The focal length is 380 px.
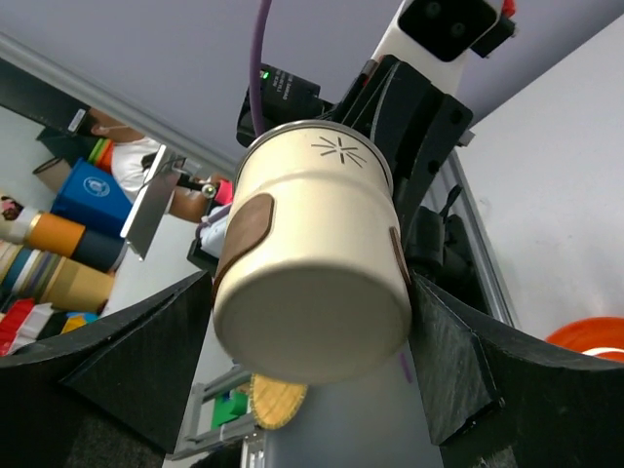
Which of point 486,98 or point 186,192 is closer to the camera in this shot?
point 486,98

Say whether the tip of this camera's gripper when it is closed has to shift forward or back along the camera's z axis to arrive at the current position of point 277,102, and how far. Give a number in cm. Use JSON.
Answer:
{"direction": "forward", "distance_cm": 12.8}

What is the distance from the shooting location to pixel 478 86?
0.628 meters

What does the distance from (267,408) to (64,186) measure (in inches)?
91.83

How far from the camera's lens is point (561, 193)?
475 mm

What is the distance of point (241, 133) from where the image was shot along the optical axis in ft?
0.956

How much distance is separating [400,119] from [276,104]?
0.109 meters

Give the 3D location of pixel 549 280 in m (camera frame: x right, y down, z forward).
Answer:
(0.267, 0.056, 0.442)

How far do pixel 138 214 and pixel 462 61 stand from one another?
74.6 cm

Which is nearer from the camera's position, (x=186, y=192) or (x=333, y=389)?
(x=333, y=389)

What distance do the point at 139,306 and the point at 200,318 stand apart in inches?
1.27

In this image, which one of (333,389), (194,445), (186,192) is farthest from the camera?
(186,192)

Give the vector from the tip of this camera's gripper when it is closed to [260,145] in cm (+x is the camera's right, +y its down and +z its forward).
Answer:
(-2.0, -5.6, 1.6)

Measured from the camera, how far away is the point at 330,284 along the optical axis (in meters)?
0.110

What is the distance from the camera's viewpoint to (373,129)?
201 millimetres

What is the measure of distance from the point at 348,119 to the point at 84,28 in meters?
0.531

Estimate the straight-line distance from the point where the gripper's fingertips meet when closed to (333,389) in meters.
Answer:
0.548

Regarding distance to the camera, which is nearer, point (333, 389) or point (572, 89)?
point (572, 89)

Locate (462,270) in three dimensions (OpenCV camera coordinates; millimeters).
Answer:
(188, 50, 504)

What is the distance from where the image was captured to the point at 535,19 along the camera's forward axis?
1.804 ft

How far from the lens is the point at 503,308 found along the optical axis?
18.45 inches

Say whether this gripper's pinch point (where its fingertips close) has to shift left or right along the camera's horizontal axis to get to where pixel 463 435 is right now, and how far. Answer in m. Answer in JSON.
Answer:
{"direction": "right", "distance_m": 0.038}

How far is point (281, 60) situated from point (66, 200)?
2.366 metres

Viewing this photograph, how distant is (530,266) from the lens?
18.34 inches

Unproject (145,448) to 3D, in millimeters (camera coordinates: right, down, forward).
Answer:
(-43, 54, 94)

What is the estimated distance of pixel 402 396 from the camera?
1.736 feet

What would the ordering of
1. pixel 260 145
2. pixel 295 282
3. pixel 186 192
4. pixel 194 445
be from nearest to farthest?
pixel 295 282, pixel 260 145, pixel 194 445, pixel 186 192
